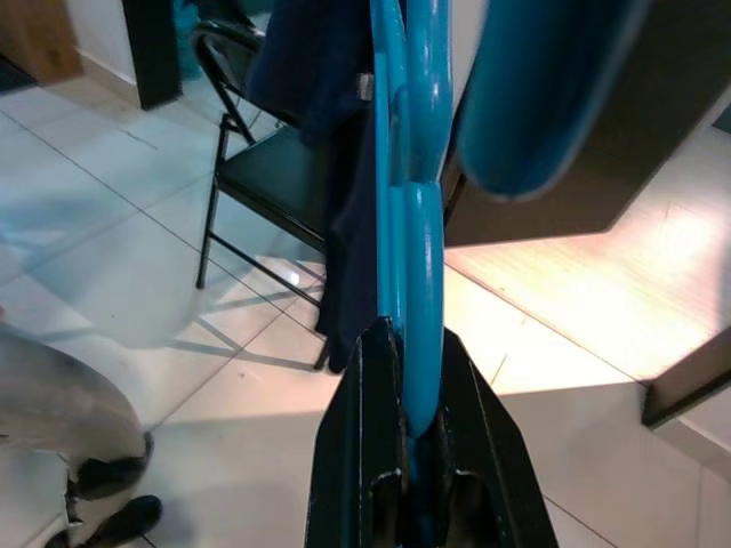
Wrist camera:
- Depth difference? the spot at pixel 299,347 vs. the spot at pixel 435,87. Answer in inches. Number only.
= 40.7
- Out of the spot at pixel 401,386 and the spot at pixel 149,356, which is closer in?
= spot at pixel 401,386
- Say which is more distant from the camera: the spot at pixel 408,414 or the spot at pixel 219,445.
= spot at pixel 219,445
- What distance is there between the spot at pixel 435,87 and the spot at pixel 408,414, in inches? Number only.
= 1.9
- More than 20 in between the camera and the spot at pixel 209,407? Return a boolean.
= True
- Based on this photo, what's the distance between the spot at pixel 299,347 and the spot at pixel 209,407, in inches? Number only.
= 9.5
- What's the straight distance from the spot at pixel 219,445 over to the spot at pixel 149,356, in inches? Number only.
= 10.7
